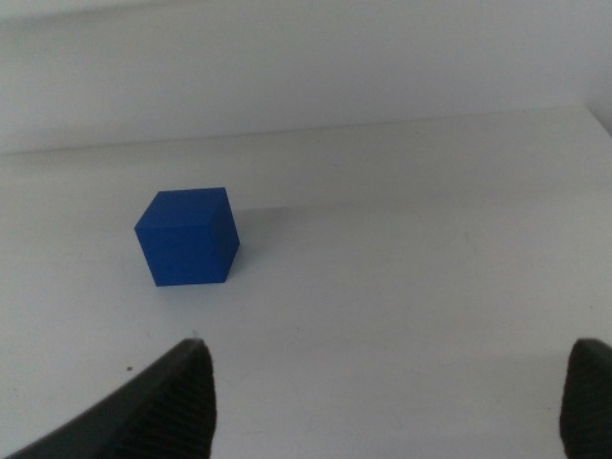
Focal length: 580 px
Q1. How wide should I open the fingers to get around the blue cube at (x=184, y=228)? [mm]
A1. I'd estimate 71 millimeters.

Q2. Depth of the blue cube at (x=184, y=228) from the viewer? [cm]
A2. That's 39.0 centimeters.

